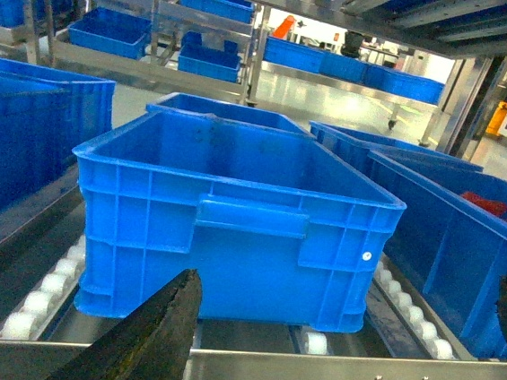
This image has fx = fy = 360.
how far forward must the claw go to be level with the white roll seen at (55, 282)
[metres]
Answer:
0.229 m
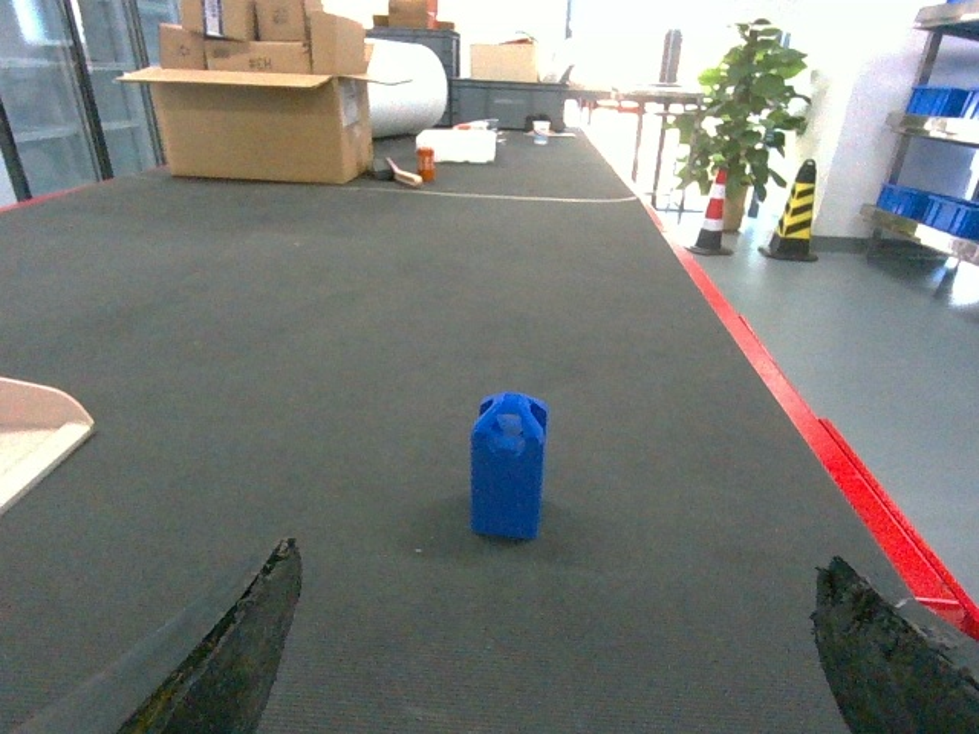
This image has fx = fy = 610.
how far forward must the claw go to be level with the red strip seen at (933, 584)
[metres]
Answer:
0.151 m
